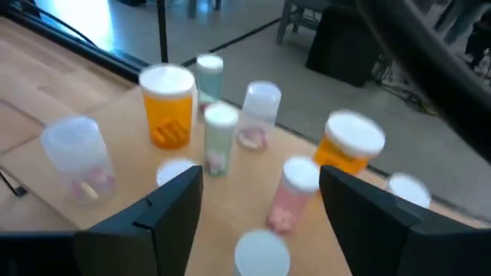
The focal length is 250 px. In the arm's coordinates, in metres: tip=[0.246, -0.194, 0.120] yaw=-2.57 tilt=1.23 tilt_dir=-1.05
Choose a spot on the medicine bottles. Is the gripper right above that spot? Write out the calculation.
Medicine bottles: pixel (222, 138)
Where the gripper would land: (254, 225)
Gap right in the image ≈ -0.021 m
Gap up in the image ≈ 0.076 m
Image right, in the arm's axes = (cos(yaw), sin(yaw)) = (cos(-2.57), sin(-2.57)) = (-0.841, -0.541)
Image up, in the arm's axes = (-sin(yaw), cos(yaw)) = (0.541, -0.841)
Move = gap right × image right + gap up × image up = -0.021 × (-0.841, -0.541) + 0.076 × (0.541, -0.841) = (0.059, -0.053) m
New position = tip + move = (0.246, -0.194) + (0.059, -0.053) = (0.305, -0.247) m
Length of the move = √(0.059² + (-0.053)²) = 0.079 m
Lined up (within 0.02 m)? 0.079 ≥ 0.02, so no
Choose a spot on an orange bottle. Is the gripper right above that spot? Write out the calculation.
Orange bottle: pixel (169, 115)
Where the gripper would land: (254, 225)
Gap right in the image ≈ -0.068 m
Gap up in the image ≈ 0.105 m
Image right, in the arm's axes = (cos(yaw), sin(yaw)) = (cos(-2.57), sin(-2.57)) = (-0.841, -0.541)
Image up, in the arm's axes = (-sin(yaw), cos(yaw)) = (0.541, -0.841)
Move = gap right × image right + gap up × image up = -0.068 × (-0.841, -0.541) + 0.105 × (0.541, -0.841) = (0.114, -0.052) m
New position = tip + move = (0.246, -0.194) + (0.114, -0.052) = (0.360, -0.246) m
Length of the move = √(0.114² + (-0.052)²) = 0.125 m
Lined up (within 0.02 m)? 0.125 ≥ 0.02, so no
